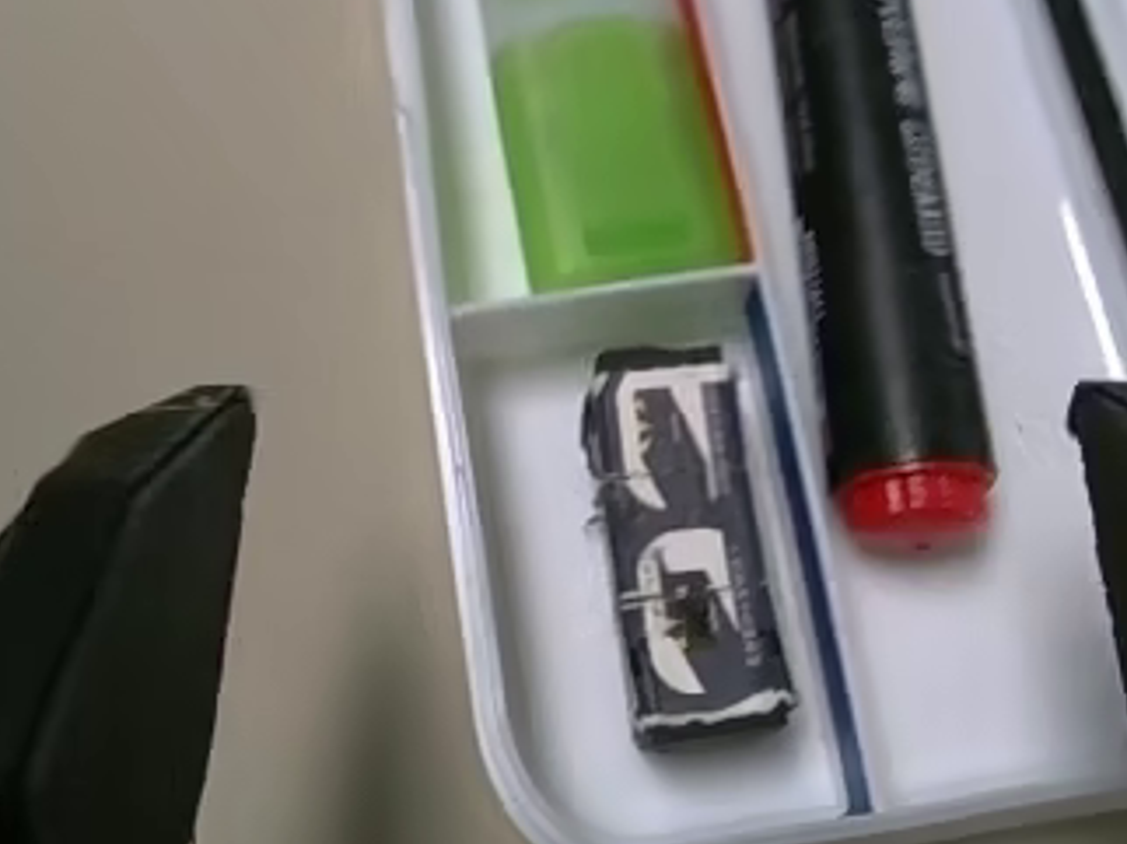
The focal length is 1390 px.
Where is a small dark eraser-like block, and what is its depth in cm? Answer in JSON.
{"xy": [663, 436], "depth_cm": 15.0}
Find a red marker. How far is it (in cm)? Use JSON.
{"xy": [904, 411], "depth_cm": 14.9}
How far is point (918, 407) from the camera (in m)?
0.15
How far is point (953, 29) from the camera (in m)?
0.18
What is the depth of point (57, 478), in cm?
9.7
